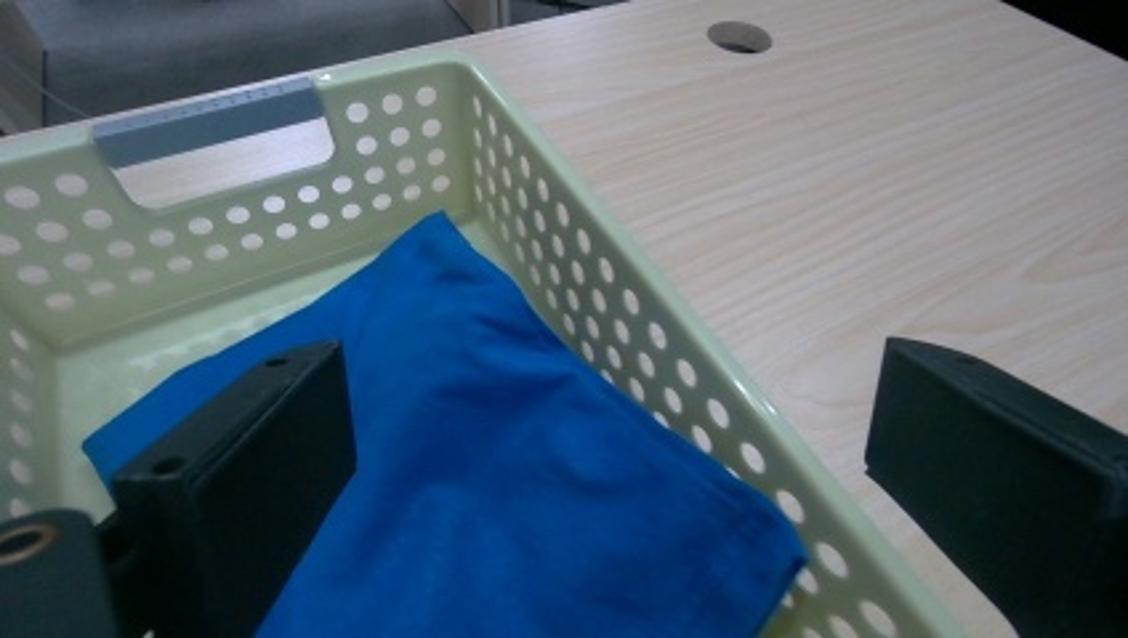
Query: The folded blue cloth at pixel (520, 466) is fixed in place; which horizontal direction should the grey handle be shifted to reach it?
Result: right
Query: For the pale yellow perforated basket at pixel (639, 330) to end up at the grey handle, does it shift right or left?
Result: left
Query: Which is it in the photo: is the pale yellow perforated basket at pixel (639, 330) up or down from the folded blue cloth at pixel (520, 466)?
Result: up
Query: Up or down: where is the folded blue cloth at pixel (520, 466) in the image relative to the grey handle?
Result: down
